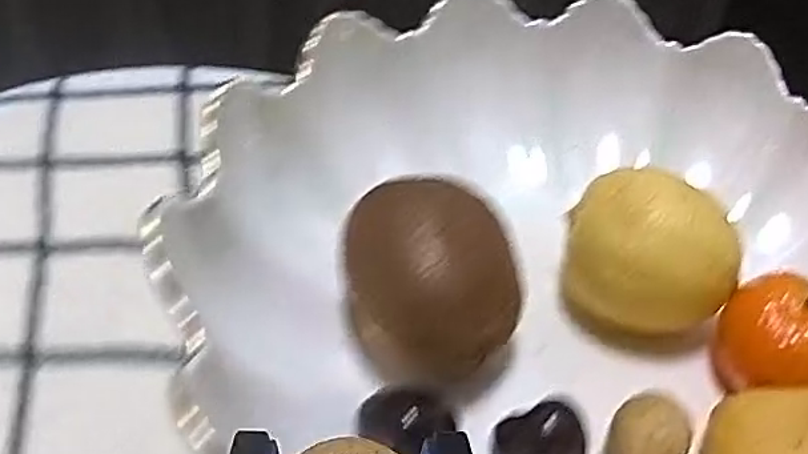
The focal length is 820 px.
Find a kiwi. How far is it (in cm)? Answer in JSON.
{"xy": [437, 278], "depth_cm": 23.2}
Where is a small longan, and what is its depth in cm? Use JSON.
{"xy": [646, 436], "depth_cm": 22.0}
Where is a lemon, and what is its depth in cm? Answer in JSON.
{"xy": [646, 252], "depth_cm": 24.5}
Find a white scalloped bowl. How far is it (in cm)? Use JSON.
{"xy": [489, 88], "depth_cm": 32.7}
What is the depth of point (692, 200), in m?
0.25
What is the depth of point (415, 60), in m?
0.32
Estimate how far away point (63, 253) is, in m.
0.30
